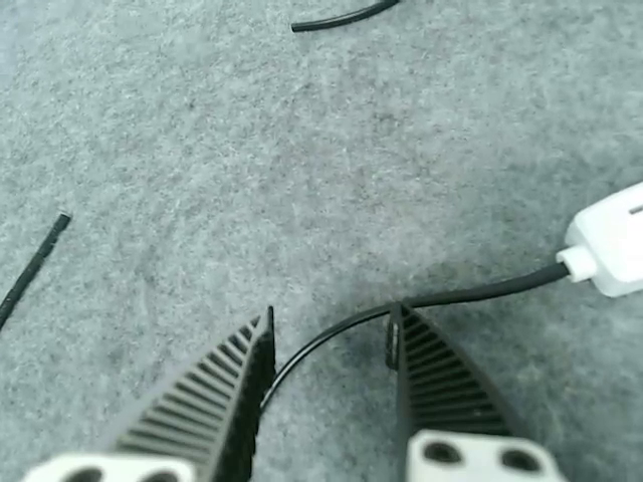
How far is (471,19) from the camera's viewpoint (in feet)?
0.73

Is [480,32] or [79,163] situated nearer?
[480,32]

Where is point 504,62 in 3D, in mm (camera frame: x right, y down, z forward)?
(84, -82, 206)

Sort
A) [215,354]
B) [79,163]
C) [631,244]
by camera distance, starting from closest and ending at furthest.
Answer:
[215,354]
[631,244]
[79,163]

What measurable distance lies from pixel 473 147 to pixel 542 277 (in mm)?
64

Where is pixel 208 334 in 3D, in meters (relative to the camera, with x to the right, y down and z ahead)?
(-0.045, 0.038, 0.185)

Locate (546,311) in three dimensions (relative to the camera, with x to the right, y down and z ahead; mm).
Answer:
(78, 24, 157)

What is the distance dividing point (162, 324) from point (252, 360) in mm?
103

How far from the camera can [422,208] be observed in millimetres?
185

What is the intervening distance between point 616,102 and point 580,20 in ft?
0.16

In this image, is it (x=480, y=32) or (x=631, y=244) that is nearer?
(x=631, y=244)

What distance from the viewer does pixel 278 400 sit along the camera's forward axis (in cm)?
16.8

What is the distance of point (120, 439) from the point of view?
3.24 inches

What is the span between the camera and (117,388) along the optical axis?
0.19 m

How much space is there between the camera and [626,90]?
0.18 metres

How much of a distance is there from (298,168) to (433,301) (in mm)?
88

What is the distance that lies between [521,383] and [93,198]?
21.3cm

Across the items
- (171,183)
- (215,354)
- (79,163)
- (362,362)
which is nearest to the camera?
(215,354)

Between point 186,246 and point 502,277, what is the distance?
0.14 metres

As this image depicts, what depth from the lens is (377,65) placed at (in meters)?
0.22

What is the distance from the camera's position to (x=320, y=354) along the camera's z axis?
17.0 cm

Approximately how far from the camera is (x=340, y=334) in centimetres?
17.2
